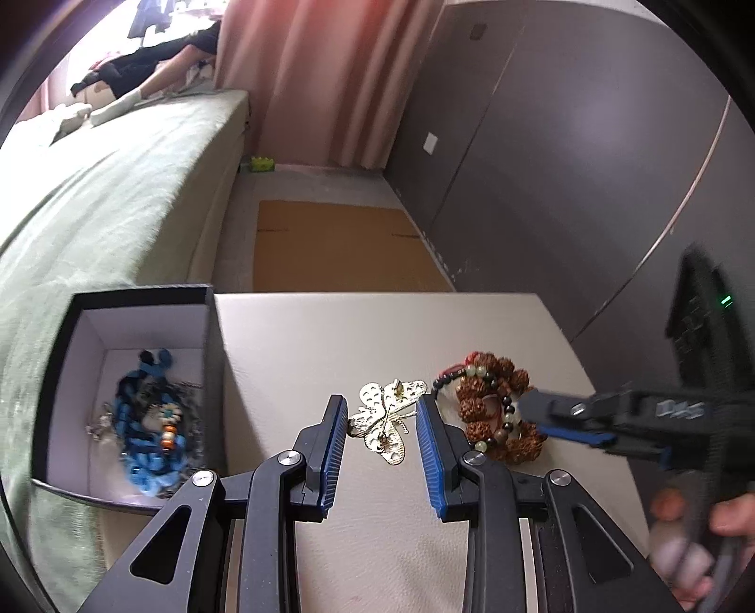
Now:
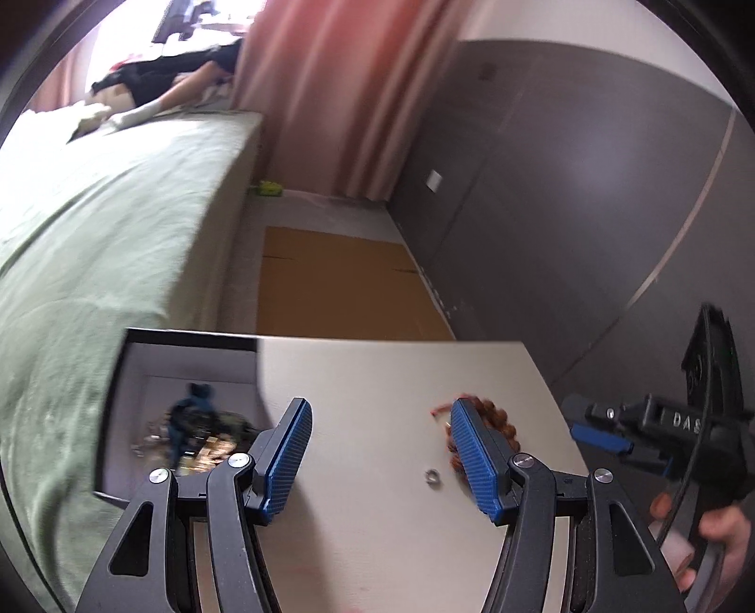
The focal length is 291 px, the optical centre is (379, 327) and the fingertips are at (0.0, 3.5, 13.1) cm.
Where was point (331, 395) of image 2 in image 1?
[310, 356]
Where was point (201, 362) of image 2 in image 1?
[155, 325]
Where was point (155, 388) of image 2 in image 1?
[112, 362]
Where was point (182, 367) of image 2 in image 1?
[137, 334]
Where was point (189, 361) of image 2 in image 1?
[143, 326]
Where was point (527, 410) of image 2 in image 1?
[548, 369]
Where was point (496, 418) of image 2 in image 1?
[515, 379]
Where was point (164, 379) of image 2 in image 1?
[123, 351]
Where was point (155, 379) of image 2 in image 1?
[113, 353]
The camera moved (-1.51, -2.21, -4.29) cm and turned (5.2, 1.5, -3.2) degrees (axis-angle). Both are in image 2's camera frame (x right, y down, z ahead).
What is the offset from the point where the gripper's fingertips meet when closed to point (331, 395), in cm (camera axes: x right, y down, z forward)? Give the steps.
Same point in image 1: (310, 356)
Lens distortion: small
With the camera's turn undone = (310, 356) rotated by (-5.2, -1.5, 3.2) degrees = (299, 379)
Disparity in x = 299 - 331 = -32 px
Pixels from centre = 299 - 379 = -80 px
Depth = (focal length · move right - pixels from centre · move ahead) / disparity = (291 · (-1.51) - (-80) · (-4.29)) / (-32) = (-439.41 - 343.2) / (-32) = -782.61 / (-32) = 24.5 cm
Right of the camera ≈ -4.1 cm
Down from the camera ≈ 5.9 cm
From the fingertips = (right, down, depth) - fingertips = (-4.1, 5.9, 24.5) - (0.0, 3.5, 13.1) = (-4.1, 2.4, 11.4) cm
Between the fingers? no
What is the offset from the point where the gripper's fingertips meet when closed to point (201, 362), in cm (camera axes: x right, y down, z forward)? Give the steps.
Same point in image 1: (155, 325)
Lens distortion: too large to triangulate
Estimated depth ≈ 17.7 cm
Right of the camera ≈ -12.6 cm
Down from the camera ≈ 2.4 cm
From the fingertips = (right, down, depth) - fingertips = (-12.6, 2.4, 17.7) - (0.0, 3.5, 13.1) = (-12.6, -1.1, 4.6) cm
Between the fingers? no
